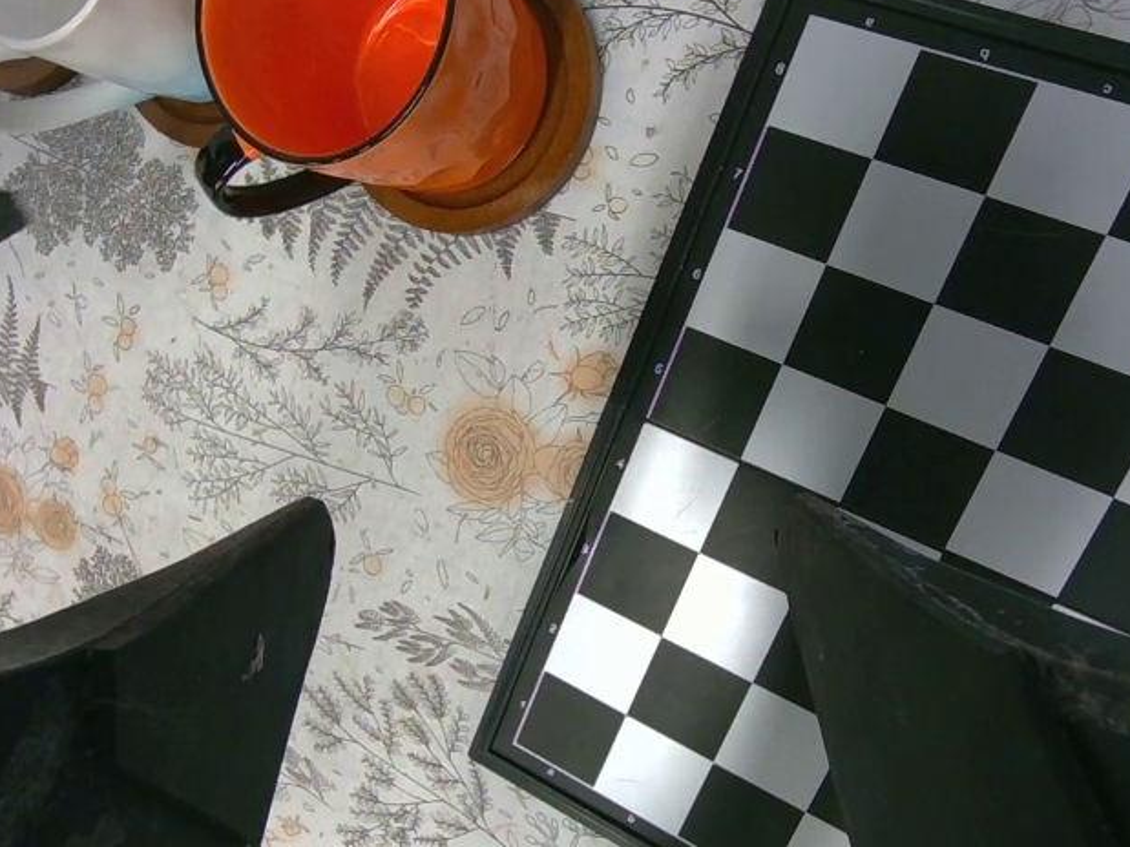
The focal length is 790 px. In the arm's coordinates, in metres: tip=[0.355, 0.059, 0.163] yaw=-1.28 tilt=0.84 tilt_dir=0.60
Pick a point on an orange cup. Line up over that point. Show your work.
Orange cup: pixel (371, 66)
Where the gripper would land: (684, 435)
Gap right in the picture ≈ -0.121 m
Gap up in the picture ≈ 0.141 m
Picture right, in the arm's axes = (cos(yaw), sin(yaw)) = (cos(-1.28), sin(-1.28)) = (0.287, -0.958)
Picture up, in the arm's axes = (-sin(yaw), cos(yaw)) = (0.958, 0.287)
Move = gap right · picture right + gap up · picture up = -0.121 · (0.287, -0.958) + 0.141 · (0.958, 0.287) = (0.100, 0.156) m
New position = tip + move = (0.355, 0.059) + (0.100, 0.156) = (0.455, 0.215) m
Distance to move = √(0.100² + 0.156²) = 0.185 m
Lined up before the move (within 0.02 m)? 0.185 ≥ 0.02, so no
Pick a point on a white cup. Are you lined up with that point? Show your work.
White cup: pixel (103, 20)
Where the gripper would land: (684, 435)
Gap right in the picture ≈ -0.175 m
Gap up in the picture ≈ 0.138 m
Picture right, in the arm's axes = (cos(yaw), sin(yaw)) = (cos(-1.28), sin(-1.28)) = (0.287, -0.958)
Picture up, in the arm's axes = (-sin(yaw), cos(yaw)) = (0.958, 0.287)
Move = gap right · picture right + gap up · picture up = -0.175 · (0.287, -0.958) + 0.138 · (0.958, 0.287) = (0.082, 0.207) m
New position = tip + move = (0.355, 0.059) + (0.082, 0.207) = (0.437, 0.266) m
Distance to move = √(0.082² + 0.207²) = 0.223 m
Lined up (within 0.02 m)? 0.223 ≥ 0.02, so no
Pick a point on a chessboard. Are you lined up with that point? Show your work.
Chessboard: pixel (984, 327)
Where the gripper would land: (684, 435)
Gap right in the picture ≈ 0.094 m
Gap up in the picture ≈ 0.036 m
Picture right, in the arm's axes = (cos(yaw), sin(yaw)) = (cos(-1.28), sin(-1.28)) = (0.287, -0.958)
Picture up, in the arm's axes = (-sin(yaw), cos(yaw)) = (0.958, 0.287)
Move = gap right · picture right + gap up · picture up = 0.094 · (0.287, -0.958) + 0.036 · (0.958, 0.287) = (0.061, -0.080) m
New position = tip + move = (0.355, 0.059) + (0.061, -0.080) = (0.416, -0.021) m
Distance to move = √(0.061² + (-0.080)²) = 0.101 m
Lined up (within 0.02 m)? 0.101 ≥ 0.02, so no
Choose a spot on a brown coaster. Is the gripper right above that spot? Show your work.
Brown coaster: pixel (484, 209)
Where the gripper would land: (684, 435)
Gap right in the picture ≈ -0.079 m
Gap up in the picture ≈ 0.085 m
Picture right, in the arm's axes = (cos(yaw), sin(yaw)) = (cos(-1.28), sin(-1.28)) = (0.287, -0.958)
Picture up, in the arm's axes = (-sin(yaw), cos(yaw)) = (0.958, 0.287)
Move = gap right · picture right + gap up · picture up = -0.079 · (0.287, -0.958) + 0.085 · (0.958, 0.287) = (0.059, 0.100) m
New position = tip + move = (0.355, 0.059) + (0.059, 0.100) = (0.414, 0.159) m
Distance to move = √(0.059² + 0.100²) = 0.116 m
Lined up (within 0.02 m)? 0.116 ≥ 0.02, so no
